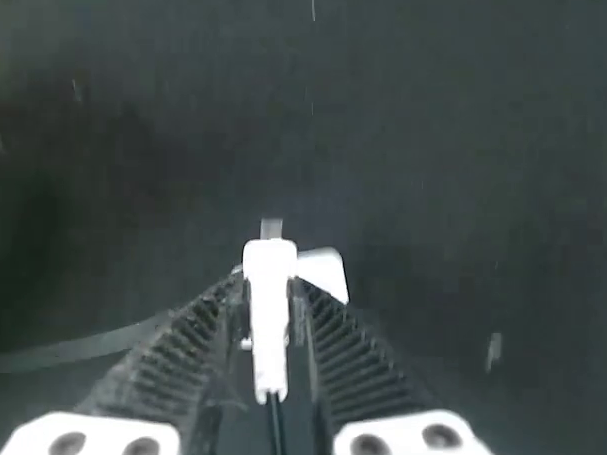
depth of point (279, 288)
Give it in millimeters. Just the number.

123

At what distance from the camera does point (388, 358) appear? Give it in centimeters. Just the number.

9.4

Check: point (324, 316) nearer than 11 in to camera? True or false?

true

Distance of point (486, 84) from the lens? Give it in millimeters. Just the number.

217

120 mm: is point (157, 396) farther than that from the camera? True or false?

false

